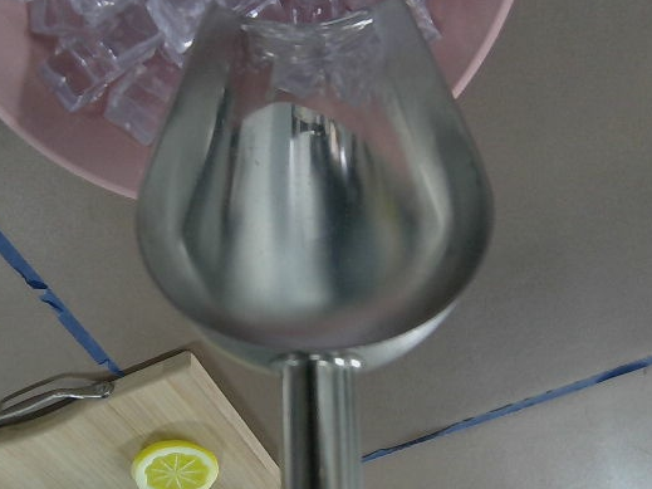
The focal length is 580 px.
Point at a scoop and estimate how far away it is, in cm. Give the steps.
Location: (313, 216)
Edges: (140, 198), (446, 312)
Size in the image = sqrt((446 - 140)^2 + (312 - 198)^2) = 327 px
True size ≈ 6.7 cm
Depth = focal length * true size / size in the image = 580 * 6.7 / 327 = 11.9 cm
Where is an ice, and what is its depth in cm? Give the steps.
Location: (141, 96)
Edges: (125, 129), (161, 57)
Size in the image = sqrt((161 - 125)^2 + (129 - 57)^2) = 80 px
True size ≈ 3.4 cm
Depth = focal length * true size / size in the image = 580 * 3.4 / 80 = 24.6 cm
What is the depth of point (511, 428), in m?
0.487
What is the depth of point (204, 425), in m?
0.429
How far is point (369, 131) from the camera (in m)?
0.125
